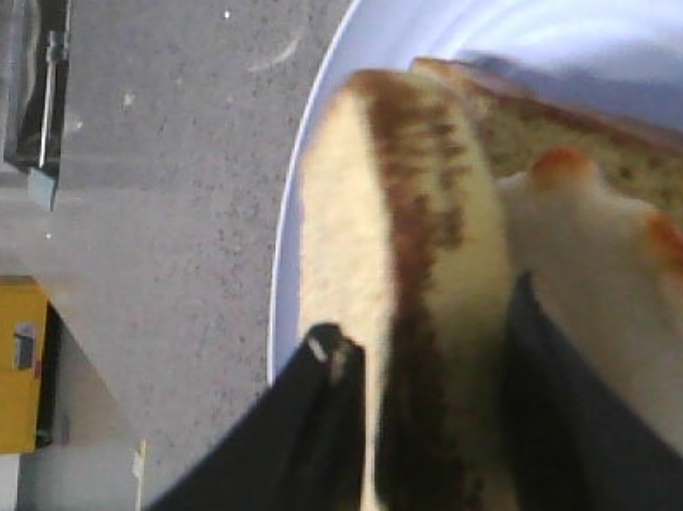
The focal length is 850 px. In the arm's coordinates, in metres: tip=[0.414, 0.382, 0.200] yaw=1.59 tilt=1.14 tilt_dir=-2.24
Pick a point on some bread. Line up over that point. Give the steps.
Bread: pixel (383, 205)
Spot straight below the gripper: (630, 379)
Error right in the image: about 0.002 m
Error up in the image: about 0.024 m
Image right, in the arm's axes = (cos(yaw), sin(yaw)) = (cos(1.59), sin(1.59)) = (-0.019, 1.000)
Image up, in the arm's axes = (-sin(yaw), cos(yaw)) = (-1.000, -0.019)
Move = error right * image right + error up * image up = 0.002 * (-0.019, 1.000) + 0.024 * (-1.000, -0.019) = (-0.024, 0.002) m
Target = tip + move = (0.414, 0.382) + (-0.024, 0.002) = (0.390, 0.384) m
Distance to move = sqrt((-0.024)^2 + 0.002^2) = 0.024 m
Lined up before the move (within 0.02 m)? 0.024 >= 0.02, so no
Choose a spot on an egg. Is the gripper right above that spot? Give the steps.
Egg: pixel (626, 291)
Spot straight below the gripper: (630, 379)
Error right in the image: about -0.001 m
Error up in the image: about 0.014 m
Image right, in the arm's axes = (cos(yaw), sin(yaw)) = (cos(1.59), sin(1.59)) = (-0.019, 1.000)
Image up, in the arm's axes = (-sin(yaw), cos(yaw)) = (-1.000, -0.019)
Move = error right * image right + error up * image up = -0.001 * (-0.019, 1.000) + 0.014 * (-1.000, -0.019) = (-0.014, -0.001) m
Target = tip + move = (0.414, 0.382) + (-0.014, -0.001) = (0.400, 0.381) m
Distance to move = sqrt((-0.014)^2 + (-0.001)^2) = 0.014 m
Lined up (within 0.02 m)? 0.014 < 0.02, so yes
